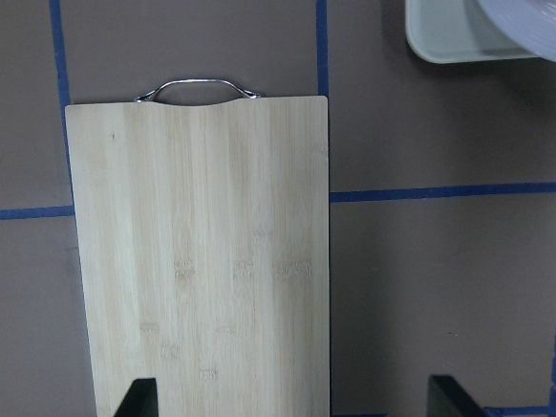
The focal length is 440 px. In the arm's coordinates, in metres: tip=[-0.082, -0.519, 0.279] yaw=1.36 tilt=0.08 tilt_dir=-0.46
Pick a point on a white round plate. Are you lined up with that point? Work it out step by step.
White round plate: pixel (528, 21)
Where the gripper would land: (272, 240)
Error right in the image ≈ 0.232 m
Error up in the image ≈ 0.197 m
Image right, in the arm's axes = (cos(yaw), sin(yaw)) = (cos(1.36), sin(1.36)) = (0.209, 0.978)
Image up, in the arm's axes = (-sin(yaw), cos(yaw)) = (-0.978, 0.209)
Move = error right × image right + error up × image up = 0.232 × (0.209, 0.978) + 0.197 × (-0.978, 0.209) = (-0.144, 0.268) m
New position = tip + move = (-0.082, -0.519) + (-0.144, 0.268) = (-0.226, -0.251) m
Distance to move = √((-0.144)² + 0.268²) = 0.304 m
Lined up (within 0.02 m)? 0.304 ≥ 0.02, so no
